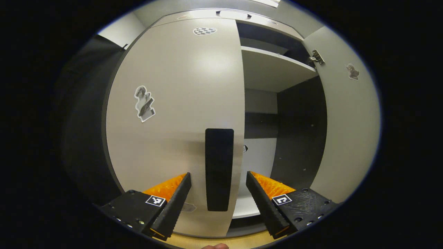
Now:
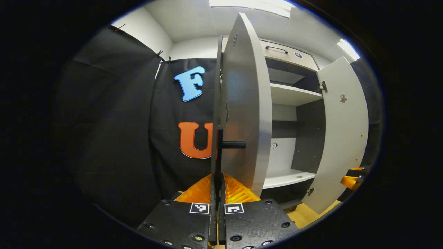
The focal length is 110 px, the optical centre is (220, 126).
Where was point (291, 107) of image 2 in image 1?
[271, 93]
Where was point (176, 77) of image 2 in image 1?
hidden
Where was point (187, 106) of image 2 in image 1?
hidden
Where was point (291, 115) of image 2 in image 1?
[269, 105]
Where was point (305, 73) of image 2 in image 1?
[288, 44]
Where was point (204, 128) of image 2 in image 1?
hidden
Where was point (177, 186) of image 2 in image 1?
hidden
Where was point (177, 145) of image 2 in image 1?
hidden
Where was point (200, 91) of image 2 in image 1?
hidden
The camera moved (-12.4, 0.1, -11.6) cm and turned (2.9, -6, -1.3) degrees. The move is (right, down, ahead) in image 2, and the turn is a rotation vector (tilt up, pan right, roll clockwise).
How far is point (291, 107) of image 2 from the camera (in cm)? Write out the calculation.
In image 1: (271, 93)
Lens distortion: too large to triangulate
Depth by eye ≈ 38.7 cm
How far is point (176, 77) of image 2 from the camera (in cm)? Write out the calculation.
In image 1: hidden, so can't triangulate
Depth by eye ≈ 67.5 cm
